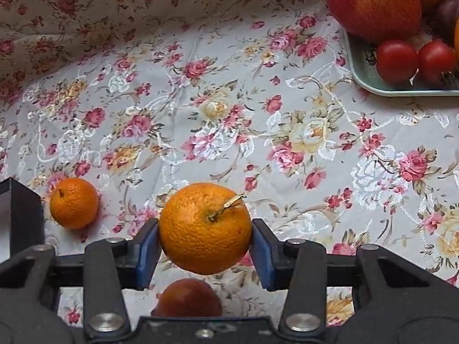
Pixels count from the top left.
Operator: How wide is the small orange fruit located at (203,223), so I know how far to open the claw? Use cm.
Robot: roughly 3.5 cm
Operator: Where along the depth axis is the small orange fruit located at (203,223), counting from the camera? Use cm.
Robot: 11.8 cm or so.
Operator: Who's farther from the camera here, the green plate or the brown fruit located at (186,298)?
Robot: That's the green plate.
